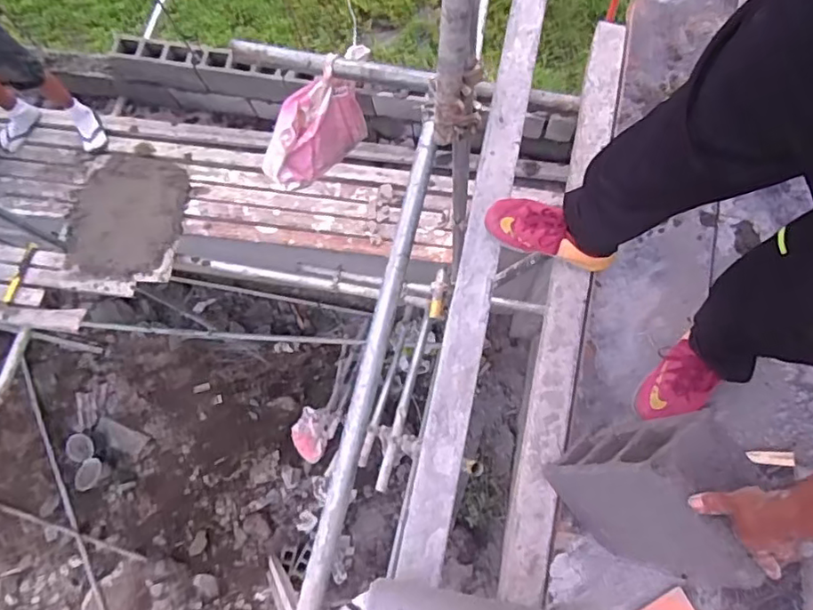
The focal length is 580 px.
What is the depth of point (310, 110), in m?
1.43
